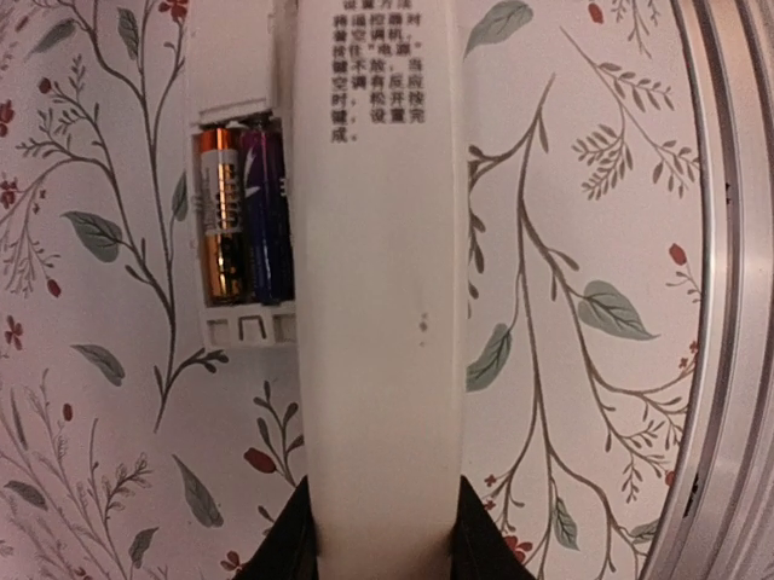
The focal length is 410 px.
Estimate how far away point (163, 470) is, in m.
0.126
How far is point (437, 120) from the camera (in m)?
0.062
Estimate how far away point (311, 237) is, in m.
0.064
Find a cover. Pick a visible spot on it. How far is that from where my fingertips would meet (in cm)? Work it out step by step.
Where the fingertips would meet: pixel (384, 497), depth ~ 9.3 cm
Cover: pixel (382, 302), depth ~ 6.5 cm
Forward = object depth - fingertip depth = 6.5 - 9.3 = -2.8 cm
Right of the fingertips ~ 0.0 cm
Down from the fingertips ~ -5.0 cm
Distance = sqrt(forward**2 + right**2 + down**2) = sqrt((-2.8)**2 + 0.0**2 + (-5.0)**2) = 5.7 cm
